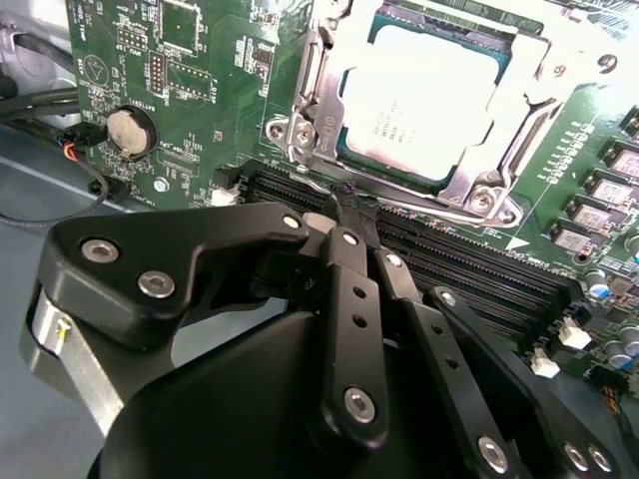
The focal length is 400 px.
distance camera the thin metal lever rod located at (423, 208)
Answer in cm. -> 15.4 cm or so.
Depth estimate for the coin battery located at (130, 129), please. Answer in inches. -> Somewhere near 6.7 in.
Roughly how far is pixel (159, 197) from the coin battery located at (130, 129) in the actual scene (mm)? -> Around 37 mm.
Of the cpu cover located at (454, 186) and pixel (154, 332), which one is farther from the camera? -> The more distant is the cpu cover located at (454, 186).
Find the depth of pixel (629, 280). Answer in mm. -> The camera is 146 mm from pixel (629, 280).
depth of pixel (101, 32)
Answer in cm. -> I'd say 15.7 cm.
